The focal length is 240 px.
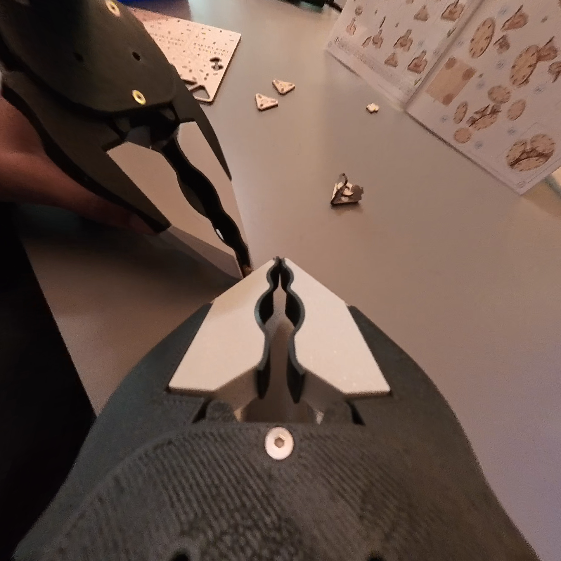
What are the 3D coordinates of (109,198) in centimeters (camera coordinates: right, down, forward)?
(-8.0, -3.9, 11.0)

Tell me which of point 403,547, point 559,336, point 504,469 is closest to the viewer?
point 403,547

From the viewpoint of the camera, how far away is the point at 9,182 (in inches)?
5.13

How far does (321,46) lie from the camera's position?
1.240 feet

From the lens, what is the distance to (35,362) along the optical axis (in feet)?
0.462

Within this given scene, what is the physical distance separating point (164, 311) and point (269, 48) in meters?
0.418

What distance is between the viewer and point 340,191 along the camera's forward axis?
0.218 metres

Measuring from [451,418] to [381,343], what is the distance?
2.5 centimetres

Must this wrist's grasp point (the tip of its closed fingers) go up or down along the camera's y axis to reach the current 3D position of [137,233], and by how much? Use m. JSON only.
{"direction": "up", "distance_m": 0.023}

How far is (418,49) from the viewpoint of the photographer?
297 millimetres

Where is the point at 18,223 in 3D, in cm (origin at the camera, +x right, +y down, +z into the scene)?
(-19.7, -4.3, 17.7)

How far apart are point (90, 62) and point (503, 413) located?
12.20 inches

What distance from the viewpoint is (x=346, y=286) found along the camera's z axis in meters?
0.193

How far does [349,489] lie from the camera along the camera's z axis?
0.143ft

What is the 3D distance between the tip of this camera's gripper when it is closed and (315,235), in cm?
7.2

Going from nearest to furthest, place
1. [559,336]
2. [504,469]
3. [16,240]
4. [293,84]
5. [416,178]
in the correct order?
[504,469], [16,240], [559,336], [416,178], [293,84]

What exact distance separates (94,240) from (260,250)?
12.7 centimetres

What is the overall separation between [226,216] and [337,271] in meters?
0.100

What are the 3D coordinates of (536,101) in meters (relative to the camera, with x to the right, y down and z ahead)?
(0.268, -0.188, 0.247)

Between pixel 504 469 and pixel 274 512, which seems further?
pixel 504 469

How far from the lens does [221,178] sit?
0.511 feet

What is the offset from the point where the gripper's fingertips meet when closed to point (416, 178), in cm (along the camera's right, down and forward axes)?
(15.3, -10.0, 11.3)

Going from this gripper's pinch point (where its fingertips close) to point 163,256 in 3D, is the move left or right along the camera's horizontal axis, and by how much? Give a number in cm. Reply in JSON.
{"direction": "left", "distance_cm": 9.1}

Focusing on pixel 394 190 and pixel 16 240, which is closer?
pixel 16 240

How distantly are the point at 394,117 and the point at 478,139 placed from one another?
10.3cm

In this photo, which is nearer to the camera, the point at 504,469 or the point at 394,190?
the point at 504,469

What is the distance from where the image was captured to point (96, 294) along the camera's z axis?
16.3 centimetres
